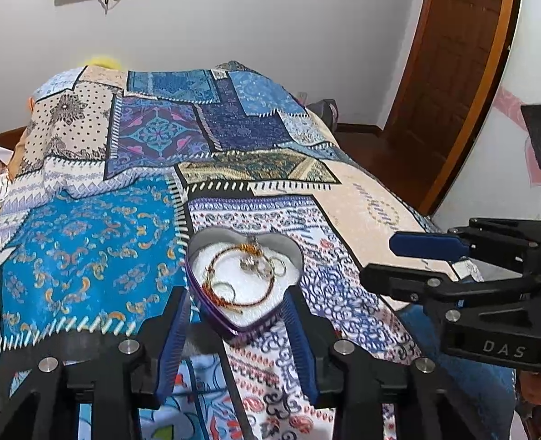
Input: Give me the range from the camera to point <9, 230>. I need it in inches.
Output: Roughly 10.4 inches
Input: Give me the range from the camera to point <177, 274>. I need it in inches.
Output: Roughly 9.4 inches
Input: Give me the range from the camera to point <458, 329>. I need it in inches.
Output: Roughly 3.3 inches
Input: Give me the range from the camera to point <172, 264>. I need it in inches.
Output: Roughly 9.6 inches
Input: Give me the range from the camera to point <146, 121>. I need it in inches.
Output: Roughly 20.8 inches
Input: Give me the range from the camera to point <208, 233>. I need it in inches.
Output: Roughly 9.6 inches
